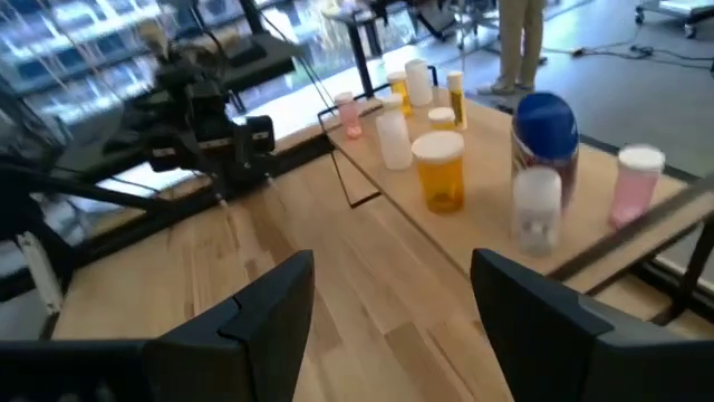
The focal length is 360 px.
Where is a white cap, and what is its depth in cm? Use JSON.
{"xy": [437, 146], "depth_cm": 31.2}
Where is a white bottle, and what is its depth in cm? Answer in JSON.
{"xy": [393, 133], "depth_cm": 39.3}
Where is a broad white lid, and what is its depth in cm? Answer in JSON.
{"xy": [442, 113], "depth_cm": 36.8}
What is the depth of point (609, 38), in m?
2.947
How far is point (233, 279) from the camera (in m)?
0.563
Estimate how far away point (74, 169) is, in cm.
96.6
